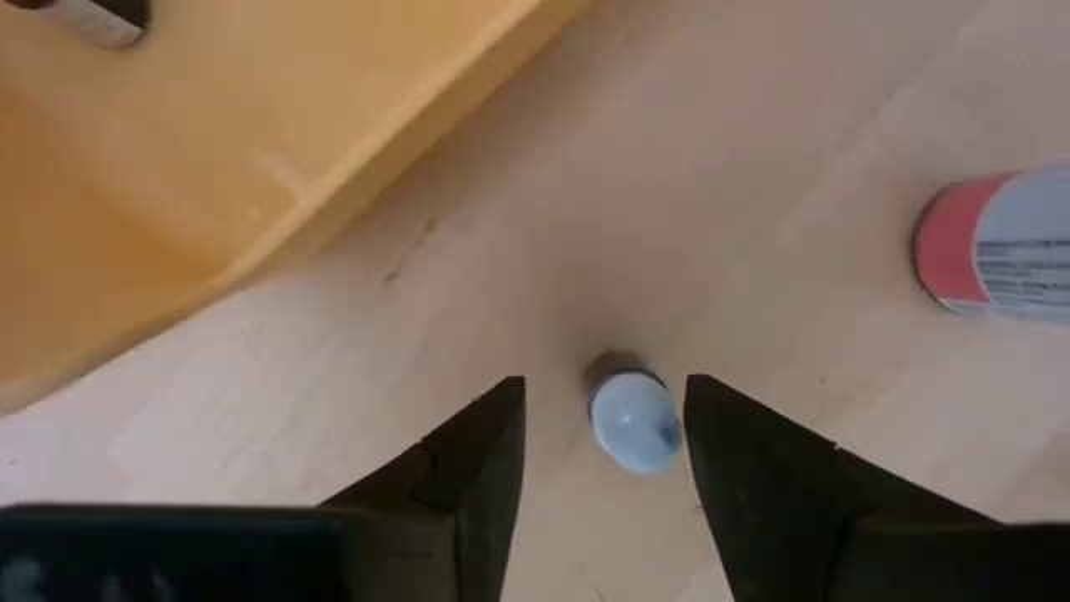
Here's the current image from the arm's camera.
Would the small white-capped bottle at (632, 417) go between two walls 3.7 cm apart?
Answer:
yes
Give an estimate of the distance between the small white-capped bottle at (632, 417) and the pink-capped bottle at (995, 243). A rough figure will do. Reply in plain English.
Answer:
About 9 cm.
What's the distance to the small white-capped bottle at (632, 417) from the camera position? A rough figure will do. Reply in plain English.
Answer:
Approximately 11 cm.
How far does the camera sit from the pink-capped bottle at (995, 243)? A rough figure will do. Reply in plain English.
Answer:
It's roughly 12 cm from the lens.
